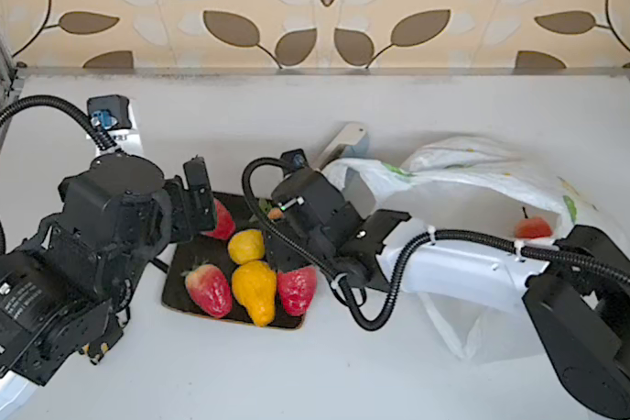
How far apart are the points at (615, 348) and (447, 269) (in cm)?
14.7
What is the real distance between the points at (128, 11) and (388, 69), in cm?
48.3
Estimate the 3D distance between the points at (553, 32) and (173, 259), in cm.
76.7
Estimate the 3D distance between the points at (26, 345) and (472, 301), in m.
0.37
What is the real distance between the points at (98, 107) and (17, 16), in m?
0.71
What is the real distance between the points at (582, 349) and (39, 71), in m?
1.06
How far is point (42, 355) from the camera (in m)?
0.46
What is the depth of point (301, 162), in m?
0.85
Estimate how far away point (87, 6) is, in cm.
114.8
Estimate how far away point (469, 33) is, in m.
1.20
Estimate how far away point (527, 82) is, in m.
1.23
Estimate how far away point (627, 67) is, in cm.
125.1
